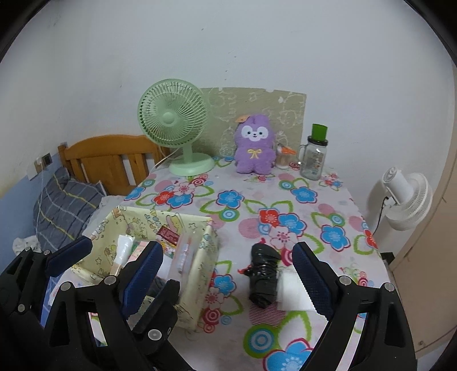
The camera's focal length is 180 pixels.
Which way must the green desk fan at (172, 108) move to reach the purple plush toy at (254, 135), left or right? right
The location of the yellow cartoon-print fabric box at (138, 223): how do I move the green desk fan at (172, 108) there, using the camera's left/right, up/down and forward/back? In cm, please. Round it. left by 2 / down by 29 / back by 12
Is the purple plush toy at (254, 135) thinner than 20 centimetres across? yep
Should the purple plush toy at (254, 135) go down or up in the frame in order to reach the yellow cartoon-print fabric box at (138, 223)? down
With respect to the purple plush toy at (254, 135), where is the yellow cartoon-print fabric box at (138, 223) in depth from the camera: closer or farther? closer
